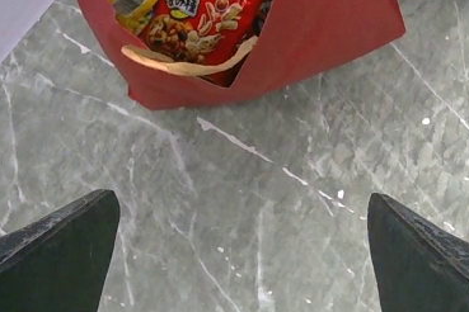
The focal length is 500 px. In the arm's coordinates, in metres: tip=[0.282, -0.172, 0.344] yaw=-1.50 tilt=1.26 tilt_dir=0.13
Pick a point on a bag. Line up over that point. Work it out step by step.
Bag: pixel (333, 10)
Where the gripper would land: (332, 298)
Gap right in the picture: about 0.021 m
Gap up in the picture: about 0.193 m
Picture right, in the arm's axes = (cos(yaw), sin(yaw)) = (cos(-1.50), sin(-1.50)) = (0.071, -0.997)
Picture up, in the arm's axes = (-sin(yaw), cos(yaw)) = (0.997, 0.071)
Move = gap right * picture right + gap up * picture up = 0.021 * (0.071, -0.997) + 0.193 * (0.997, 0.071) = (0.194, -0.007) m
Goal = tip + move = (0.282, -0.172) + (0.194, -0.007) = (0.476, -0.179) m
Distance to move = sqrt(0.194^2 + (-0.007)^2) = 0.194 m
Lined up before the move (within 0.02 m)? 0.194 >= 0.02, so no
